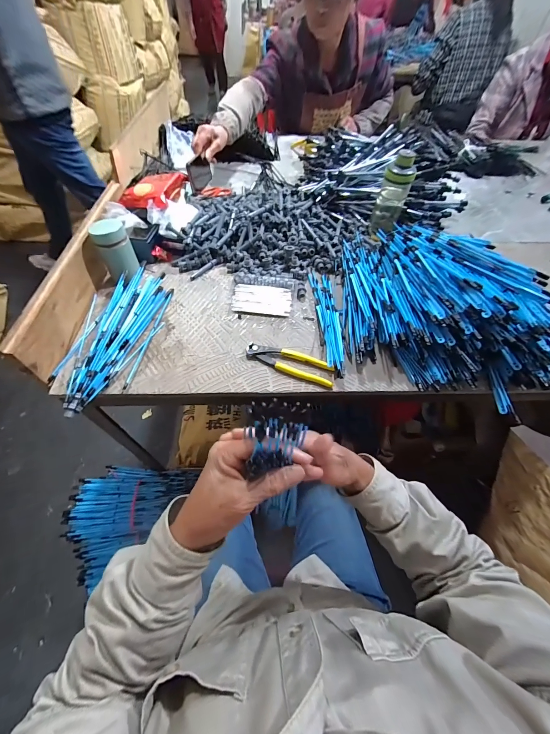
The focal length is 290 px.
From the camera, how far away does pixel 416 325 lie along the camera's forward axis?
1.641ft

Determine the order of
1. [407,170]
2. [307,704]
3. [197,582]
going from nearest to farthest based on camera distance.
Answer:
[307,704] → [197,582] → [407,170]

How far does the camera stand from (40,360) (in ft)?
1.520

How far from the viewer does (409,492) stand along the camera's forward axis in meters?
0.346

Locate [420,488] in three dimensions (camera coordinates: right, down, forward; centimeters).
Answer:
(17.6, 14.7, 34.6)

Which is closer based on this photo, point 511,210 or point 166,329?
point 166,329

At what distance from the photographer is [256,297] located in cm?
61.7

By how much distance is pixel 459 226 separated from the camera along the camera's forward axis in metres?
0.793

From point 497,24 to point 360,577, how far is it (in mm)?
2197

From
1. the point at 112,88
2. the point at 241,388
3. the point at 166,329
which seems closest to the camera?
the point at 241,388

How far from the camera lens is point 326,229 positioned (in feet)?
2.324

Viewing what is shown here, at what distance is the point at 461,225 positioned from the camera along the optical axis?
796 mm

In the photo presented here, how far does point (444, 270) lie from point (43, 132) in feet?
4.997

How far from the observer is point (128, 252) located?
0.595 m

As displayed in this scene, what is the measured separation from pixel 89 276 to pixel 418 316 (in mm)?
644

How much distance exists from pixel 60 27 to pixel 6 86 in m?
0.863

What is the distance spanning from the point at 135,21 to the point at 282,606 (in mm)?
2987

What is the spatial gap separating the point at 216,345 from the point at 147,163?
0.692 m

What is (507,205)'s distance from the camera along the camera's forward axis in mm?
855

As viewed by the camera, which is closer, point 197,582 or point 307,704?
point 307,704

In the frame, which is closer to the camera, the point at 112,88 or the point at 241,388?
the point at 241,388

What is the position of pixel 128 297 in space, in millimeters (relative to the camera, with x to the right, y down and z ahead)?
(-279, -132, 546)

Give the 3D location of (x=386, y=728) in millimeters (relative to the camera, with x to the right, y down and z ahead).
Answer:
(61, 197, 156)
